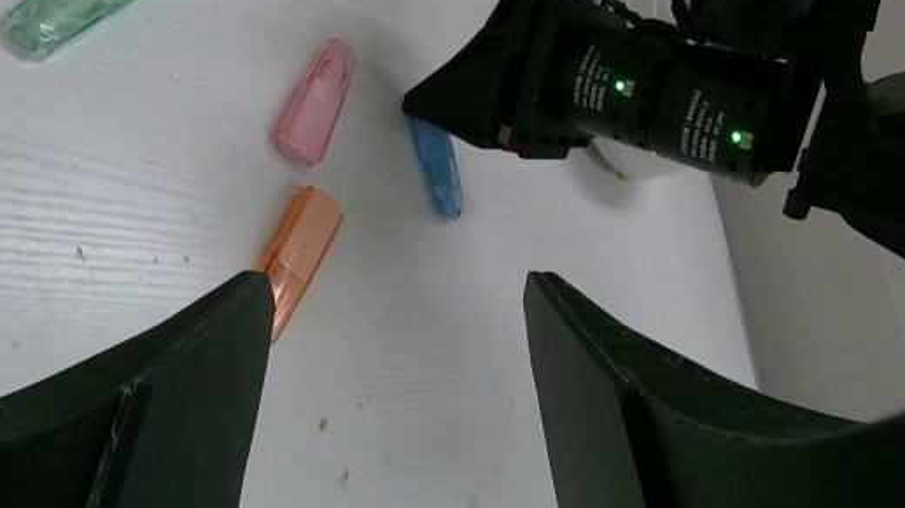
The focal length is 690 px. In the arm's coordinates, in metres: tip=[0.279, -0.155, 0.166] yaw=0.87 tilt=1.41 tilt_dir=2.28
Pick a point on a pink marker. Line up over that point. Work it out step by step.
Pink marker: pixel (307, 125)
Where the gripper would land: (107, 390)
Error right in the image: about 0.069 m
Error up in the image: about 0.140 m
Image right, in the arm's axes = (cos(yaw), sin(yaw)) = (cos(0.87), sin(0.87)) = (0.645, 0.764)
Image up, in the arm's axes = (-sin(yaw), cos(yaw)) = (-0.764, 0.645)
Move = error right * image right + error up * image up = 0.069 * (0.645, 0.764) + 0.140 * (-0.764, 0.645) = (-0.062, 0.143) m
Goal = tip + move = (0.279, -0.155) + (-0.062, 0.143) = (0.217, -0.012) m
Length of the move = sqrt((-0.062)^2 + 0.143^2) = 0.156 m
Lined up to begin with (within 0.02 m)? 0.156 >= 0.02, so no
